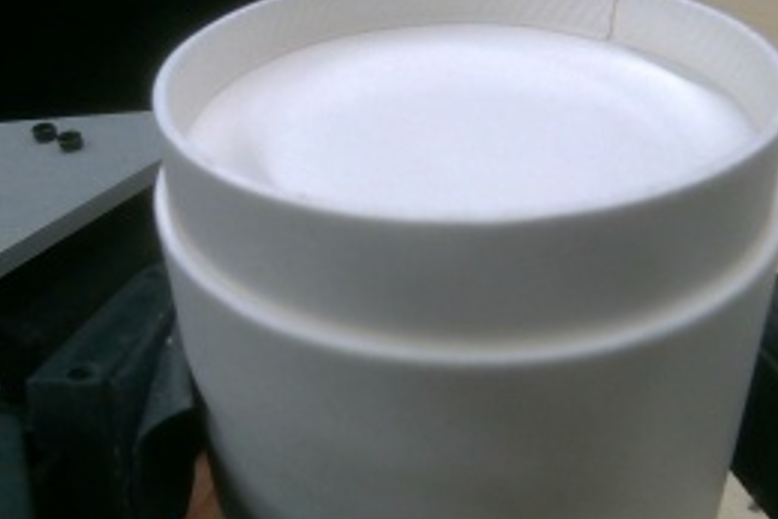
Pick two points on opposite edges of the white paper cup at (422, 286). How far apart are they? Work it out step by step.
True span ≈ 5.3 cm
Edge pixels: (175, 286), (770, 286)
Span in pixels = 770 - 175 = 595 px
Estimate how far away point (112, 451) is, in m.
0.065
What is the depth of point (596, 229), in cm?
4.5
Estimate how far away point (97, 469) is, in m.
0.066
